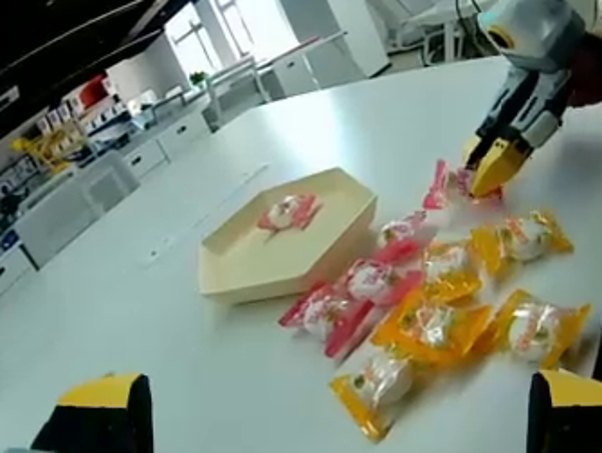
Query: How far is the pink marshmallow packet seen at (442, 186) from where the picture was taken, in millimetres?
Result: about 320 mm
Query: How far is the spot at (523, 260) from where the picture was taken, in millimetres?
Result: about 242 mm
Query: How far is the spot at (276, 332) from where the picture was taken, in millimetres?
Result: about 314 mm
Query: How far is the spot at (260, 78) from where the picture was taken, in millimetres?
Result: about 2976 mm
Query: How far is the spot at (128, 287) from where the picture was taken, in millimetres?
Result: about 529 mm
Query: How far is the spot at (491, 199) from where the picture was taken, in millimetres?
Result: about 323 mm
